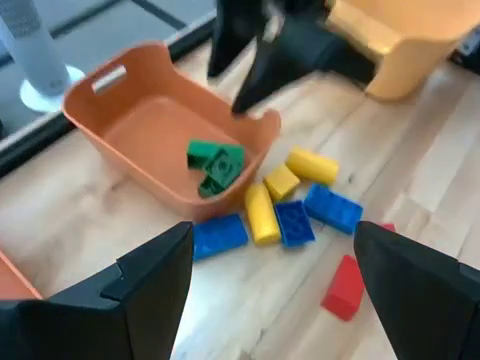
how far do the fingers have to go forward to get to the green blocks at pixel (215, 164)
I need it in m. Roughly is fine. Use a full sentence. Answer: Looking down the gripper's axis, the fingertips are behind the green blocks at pixel (215, 164) by 0.24 meters.
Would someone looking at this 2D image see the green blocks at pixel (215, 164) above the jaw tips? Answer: Yes.
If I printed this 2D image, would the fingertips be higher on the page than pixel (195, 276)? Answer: Yes.
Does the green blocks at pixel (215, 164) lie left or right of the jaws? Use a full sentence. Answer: To grasp the green blocks at pixel (215, 164), the jaws have to slide left.
